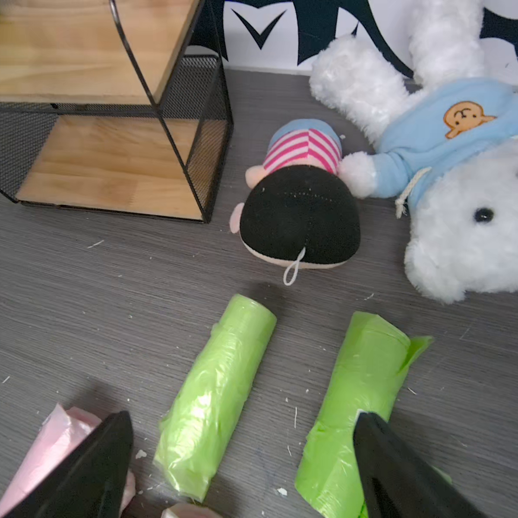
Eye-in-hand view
Distance, please: fingertips to the small black-headed plush doll at (296, 220).
(a) 7 inches (b) 14 inches (c) 4 inches
Answer:
(a)
